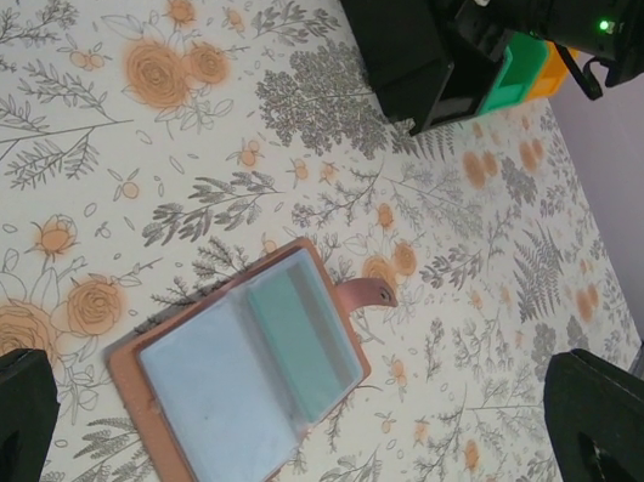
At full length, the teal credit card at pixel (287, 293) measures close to 9.3 cm.
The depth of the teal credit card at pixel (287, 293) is 32.6 cm.
